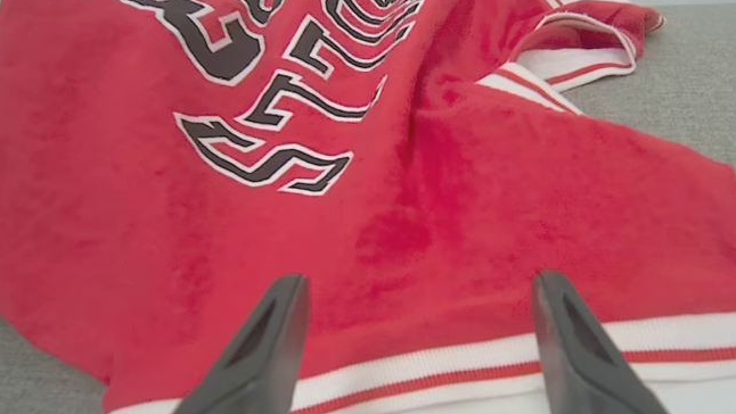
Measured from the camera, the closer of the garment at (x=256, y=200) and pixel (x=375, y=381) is pixel (x=375, y=381).
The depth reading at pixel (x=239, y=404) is 3.3 in.
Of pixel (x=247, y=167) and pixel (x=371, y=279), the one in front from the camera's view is pixel (x=371, y=279).
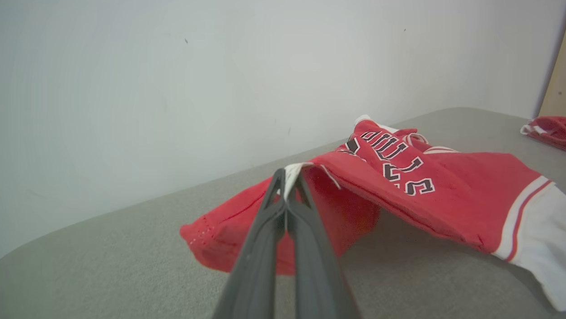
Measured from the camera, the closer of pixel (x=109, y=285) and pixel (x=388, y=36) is pixel (x=109, y=285).
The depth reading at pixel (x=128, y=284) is 8.6 in.
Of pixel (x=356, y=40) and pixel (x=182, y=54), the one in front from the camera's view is pixel (x=182, y=54).
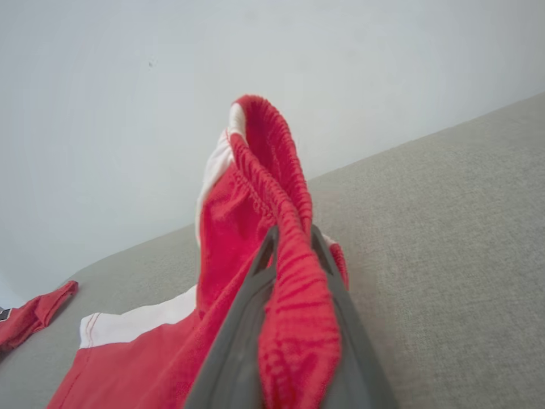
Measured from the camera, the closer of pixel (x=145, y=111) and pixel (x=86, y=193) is pixel (x=145, y=111).
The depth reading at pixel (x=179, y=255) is 15.0 in.
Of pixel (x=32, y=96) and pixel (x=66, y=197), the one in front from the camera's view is pixel (x=32, y=96).
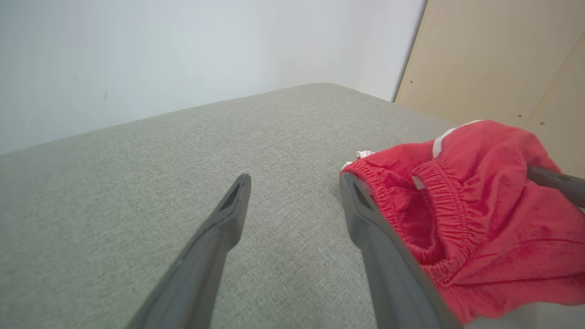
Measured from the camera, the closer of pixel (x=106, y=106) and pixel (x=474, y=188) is pixel (x=474, y=188).
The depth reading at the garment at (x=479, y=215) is 5.6 in.
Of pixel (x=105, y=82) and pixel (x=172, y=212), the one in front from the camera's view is pixel (x=172, y=212).
